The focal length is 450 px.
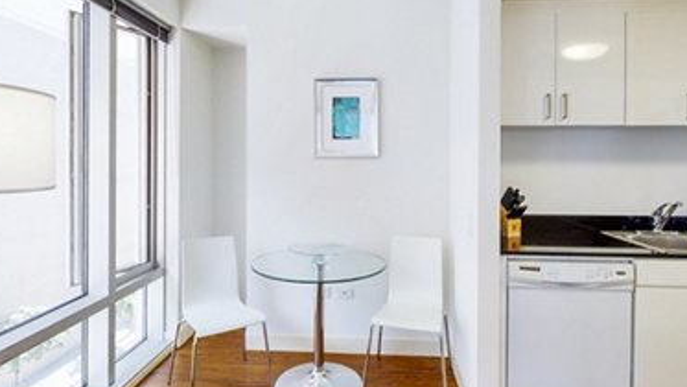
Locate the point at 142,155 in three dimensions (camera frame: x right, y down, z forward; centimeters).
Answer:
(-133, -26, 298)

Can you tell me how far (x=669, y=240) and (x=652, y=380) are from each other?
2.68 ft

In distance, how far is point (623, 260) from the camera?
2.16 m

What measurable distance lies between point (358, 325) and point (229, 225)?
1362 millimetres

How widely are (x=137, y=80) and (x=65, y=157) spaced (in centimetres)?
80

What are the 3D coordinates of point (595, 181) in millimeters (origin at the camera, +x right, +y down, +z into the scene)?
(1544, -81, 2729)

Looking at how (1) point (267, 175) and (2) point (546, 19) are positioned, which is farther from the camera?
(1) point (267, 175)

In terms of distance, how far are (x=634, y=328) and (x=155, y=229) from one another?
284 cm

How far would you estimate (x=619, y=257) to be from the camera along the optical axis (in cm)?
216

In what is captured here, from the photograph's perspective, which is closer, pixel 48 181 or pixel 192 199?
pixel 48 181

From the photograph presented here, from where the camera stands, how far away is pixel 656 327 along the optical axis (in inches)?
84.8

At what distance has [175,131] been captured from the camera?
304cm

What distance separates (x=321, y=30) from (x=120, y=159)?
1.51 m

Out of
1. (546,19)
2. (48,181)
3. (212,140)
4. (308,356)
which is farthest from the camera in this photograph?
(212,140)

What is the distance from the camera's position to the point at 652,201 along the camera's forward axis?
2700mm

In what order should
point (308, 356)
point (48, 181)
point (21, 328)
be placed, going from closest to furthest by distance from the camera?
point (48, 181) → point (21, 328) → point (308, 356)

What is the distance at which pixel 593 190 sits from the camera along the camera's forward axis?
2.74 m

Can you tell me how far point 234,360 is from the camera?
300cm

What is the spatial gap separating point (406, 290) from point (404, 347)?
0.46m

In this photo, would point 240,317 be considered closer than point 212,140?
Yes

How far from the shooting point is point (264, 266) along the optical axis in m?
2.64

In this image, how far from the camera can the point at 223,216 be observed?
3.71 meters

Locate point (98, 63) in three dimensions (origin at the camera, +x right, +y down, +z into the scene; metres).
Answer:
(-1.33, -0.71, 2.40)
